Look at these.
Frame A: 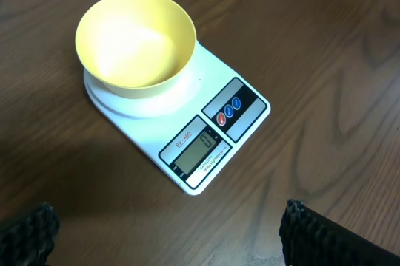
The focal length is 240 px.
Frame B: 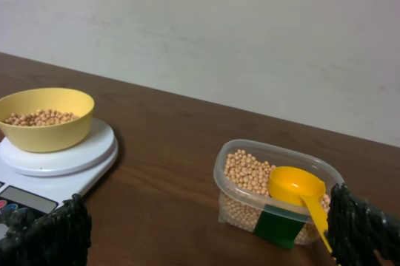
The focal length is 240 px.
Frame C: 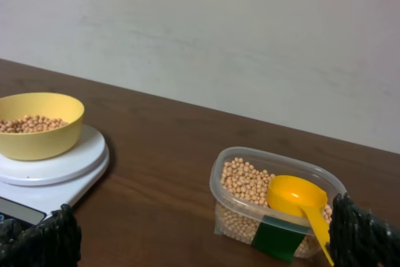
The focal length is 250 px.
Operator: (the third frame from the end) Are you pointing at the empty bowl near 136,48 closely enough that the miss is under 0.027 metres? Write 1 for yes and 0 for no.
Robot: 0
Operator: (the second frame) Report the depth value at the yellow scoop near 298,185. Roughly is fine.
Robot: Approximately 0.28 metres.
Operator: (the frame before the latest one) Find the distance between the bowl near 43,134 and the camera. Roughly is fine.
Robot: Approximately 0.28 metres.
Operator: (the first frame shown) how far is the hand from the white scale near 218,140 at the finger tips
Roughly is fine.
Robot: Approximately 0.19 metres.
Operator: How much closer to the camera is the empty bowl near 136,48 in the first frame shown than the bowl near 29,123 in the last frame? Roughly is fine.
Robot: 0.07 metres.
